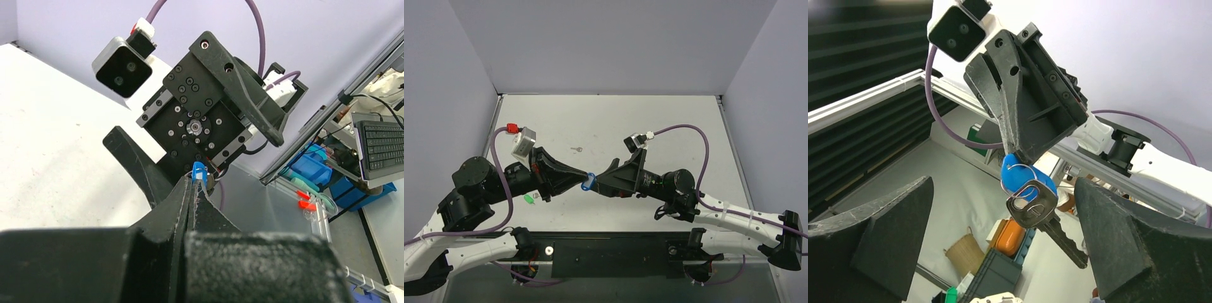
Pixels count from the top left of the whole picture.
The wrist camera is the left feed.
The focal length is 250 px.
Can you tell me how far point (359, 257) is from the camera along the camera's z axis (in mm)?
2149

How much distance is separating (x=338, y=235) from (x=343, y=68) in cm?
201.5

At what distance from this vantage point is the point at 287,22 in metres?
0.639

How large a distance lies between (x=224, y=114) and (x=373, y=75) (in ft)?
1.976

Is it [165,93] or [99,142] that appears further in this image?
[99,142]

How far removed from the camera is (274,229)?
79.7cm

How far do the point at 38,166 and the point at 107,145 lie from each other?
1.543 ft

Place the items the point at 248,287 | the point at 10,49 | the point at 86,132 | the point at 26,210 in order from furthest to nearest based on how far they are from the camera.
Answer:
the point at 10,49 → the point at 86,132 → the point at 26,210 → the point at 248,287

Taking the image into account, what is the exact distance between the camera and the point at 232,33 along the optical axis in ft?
2.286

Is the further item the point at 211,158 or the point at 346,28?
the point at 346,28

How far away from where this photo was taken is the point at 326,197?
104.9 centimetres

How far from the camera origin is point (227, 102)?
9.34 inches

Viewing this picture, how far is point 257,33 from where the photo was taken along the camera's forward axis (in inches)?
26.82

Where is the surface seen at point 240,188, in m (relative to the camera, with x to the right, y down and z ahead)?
(0.135, 0.119, 0.852)

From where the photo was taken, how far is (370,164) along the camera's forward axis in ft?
1.954

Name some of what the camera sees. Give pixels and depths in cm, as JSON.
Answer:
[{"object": "tag", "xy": [198, 170], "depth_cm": 15.4}]

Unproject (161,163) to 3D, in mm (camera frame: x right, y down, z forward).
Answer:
(-38, 8, 239)

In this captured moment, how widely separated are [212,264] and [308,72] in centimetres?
77.3
